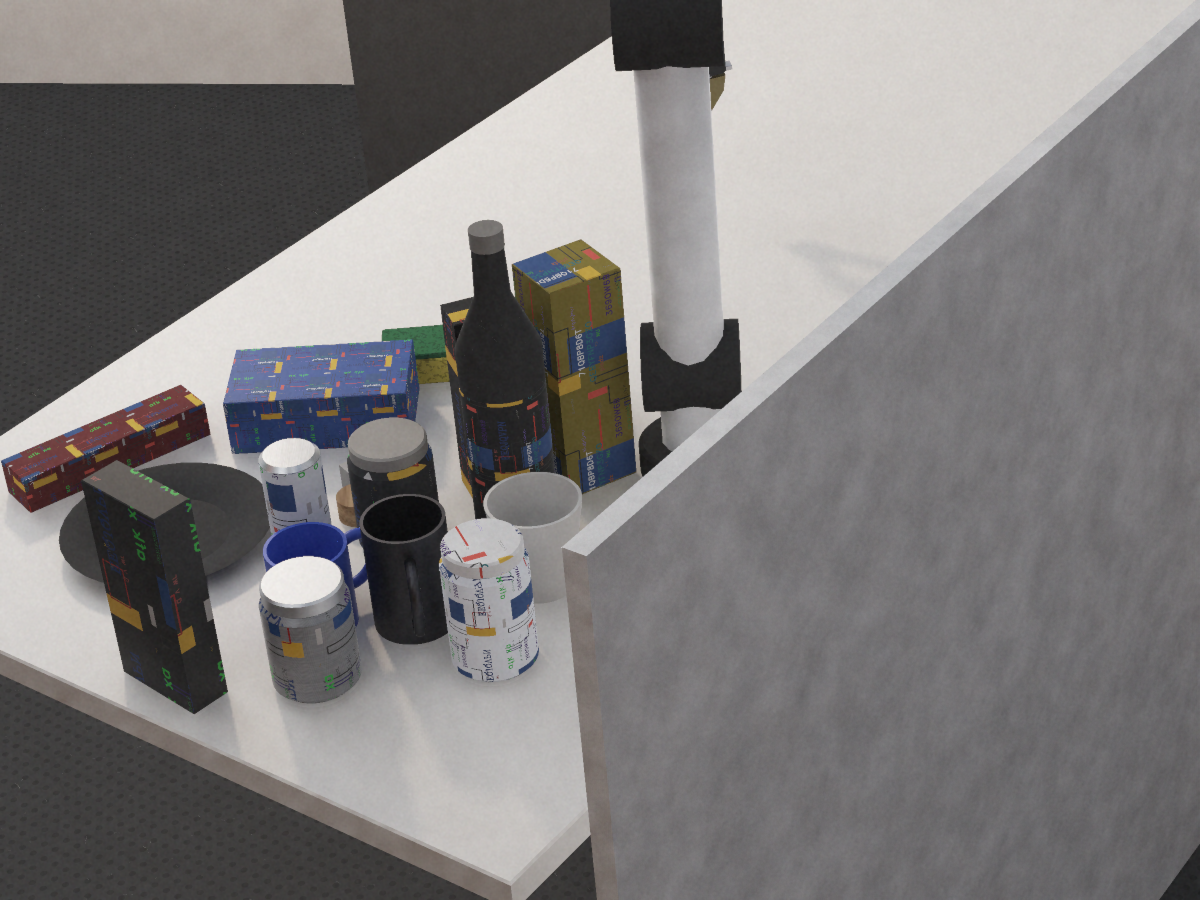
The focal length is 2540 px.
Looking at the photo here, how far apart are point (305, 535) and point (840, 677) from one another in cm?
48.5

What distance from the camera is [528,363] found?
2.17m

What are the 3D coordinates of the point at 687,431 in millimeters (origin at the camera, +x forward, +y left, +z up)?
(2289, -79, 17)

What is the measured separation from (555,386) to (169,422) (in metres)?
0.41

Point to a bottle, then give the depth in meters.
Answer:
[500,374], 2.167 meters

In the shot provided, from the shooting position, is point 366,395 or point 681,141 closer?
point 681,141

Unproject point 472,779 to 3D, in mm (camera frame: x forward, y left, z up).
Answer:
(2005, 101, -260)

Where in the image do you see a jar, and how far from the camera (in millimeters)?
(488,600), 2052 millimeters

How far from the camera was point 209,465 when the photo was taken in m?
2.38

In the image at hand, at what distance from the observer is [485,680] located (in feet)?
6.88

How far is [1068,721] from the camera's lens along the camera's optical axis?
8.134ft

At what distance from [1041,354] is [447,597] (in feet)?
1.81

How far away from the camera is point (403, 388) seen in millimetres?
2391

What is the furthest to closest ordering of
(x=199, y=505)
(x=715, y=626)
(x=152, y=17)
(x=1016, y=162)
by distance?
1. (x=152, y=17)
2. (x=199, y=505)
3. (x=1016, y=162)
4. (x=715, y=626)

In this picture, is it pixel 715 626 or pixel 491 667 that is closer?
pixel 715 626

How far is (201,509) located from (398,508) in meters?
0.27

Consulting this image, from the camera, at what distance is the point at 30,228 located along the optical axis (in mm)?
4465

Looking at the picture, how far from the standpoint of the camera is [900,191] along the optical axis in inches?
108.92

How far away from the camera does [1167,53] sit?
7.277ft
